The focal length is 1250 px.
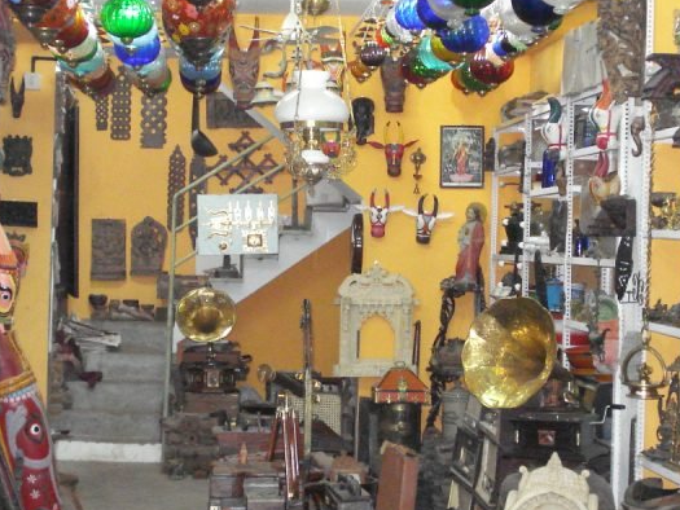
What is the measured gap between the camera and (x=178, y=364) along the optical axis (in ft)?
35.3

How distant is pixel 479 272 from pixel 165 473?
117 inches

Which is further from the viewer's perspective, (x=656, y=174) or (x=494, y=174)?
(x=494, y=174)

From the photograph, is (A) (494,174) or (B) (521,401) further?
(A) (494,174)

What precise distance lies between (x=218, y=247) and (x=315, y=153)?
15.0 ft

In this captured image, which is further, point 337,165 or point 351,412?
point 351,412

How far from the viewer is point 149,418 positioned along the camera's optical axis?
10.6 metres

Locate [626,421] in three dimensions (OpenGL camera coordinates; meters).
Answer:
(1.54, -0.89, -6.73)

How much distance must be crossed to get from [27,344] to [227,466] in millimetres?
4980

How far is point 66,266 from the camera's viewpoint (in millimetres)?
11547

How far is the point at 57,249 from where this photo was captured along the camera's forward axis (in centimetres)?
1139

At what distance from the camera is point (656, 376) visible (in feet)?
21.4

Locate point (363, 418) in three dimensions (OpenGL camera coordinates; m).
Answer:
(0.18, -1.25, -9.54)

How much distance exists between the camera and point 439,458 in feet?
27.3

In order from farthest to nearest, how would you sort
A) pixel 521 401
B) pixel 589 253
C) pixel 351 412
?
pixel 351 412
pixel 589 253
pixel 521 401

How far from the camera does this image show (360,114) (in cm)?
1018

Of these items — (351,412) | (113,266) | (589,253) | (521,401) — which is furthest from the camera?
(113,266)

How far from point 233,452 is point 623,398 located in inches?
88.2

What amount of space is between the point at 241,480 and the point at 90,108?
7.09m

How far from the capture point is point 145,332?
37.2 feet

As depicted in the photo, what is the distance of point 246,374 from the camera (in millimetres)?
10589

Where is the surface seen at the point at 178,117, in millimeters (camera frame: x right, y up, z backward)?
(-1557, 1325, -12027)

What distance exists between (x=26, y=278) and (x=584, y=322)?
16.3ft
